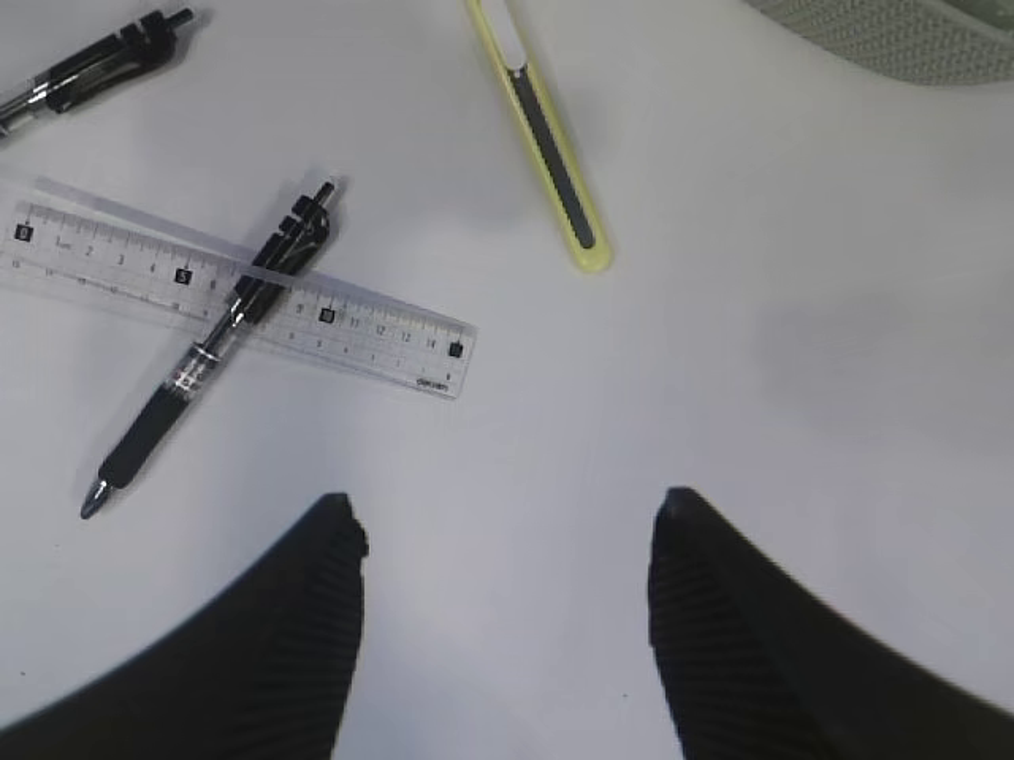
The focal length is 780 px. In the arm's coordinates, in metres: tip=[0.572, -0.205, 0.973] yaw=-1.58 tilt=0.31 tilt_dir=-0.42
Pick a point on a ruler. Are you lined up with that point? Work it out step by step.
Ruler: at (366, 333)
Spot straight below the gripper: (434, 351)
Gap right in the picture ≈ -0.025 m
Gap up in the picture ≈ 0.008 m
Picture right, in the arm's axes = (cos(yaw), sin(yaw)) = (cos(-1.58), sin(-1.58)) = (-0.009, -1.000)
Picture up, in the arm's axes = (-sin(yaw), cos(yaw)) = (1.000, -0.009)
Move = gap right · picture right + gap up · picture up = -0.025 · (-0.009, -1.000) + 0.008 · (1.000, -0.009) = (0.008, 0.025) m
Target = tip + move = (0.572, -0.205) + (0.008, 0.025) = (0.580, -0.180) m
Length of the move = √(0.008² + 0.025²) = 0.026 m
Lined up (within 0.02 m)? 0.026 ≥ 0.02, so no
